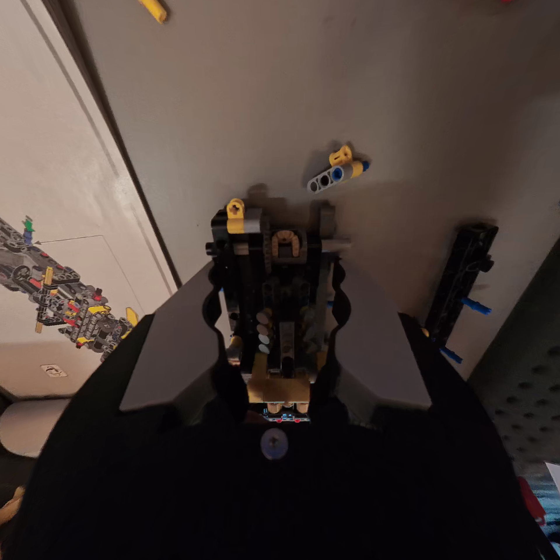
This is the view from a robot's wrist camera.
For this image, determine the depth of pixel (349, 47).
9.8 centimeters
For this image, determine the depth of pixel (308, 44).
9.8 centimeters
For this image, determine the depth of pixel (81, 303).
16.5 centimeters
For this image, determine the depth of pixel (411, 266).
15.7 centimeters
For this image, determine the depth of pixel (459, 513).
4.1 centimeters
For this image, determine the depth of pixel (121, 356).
7.3 centimeters
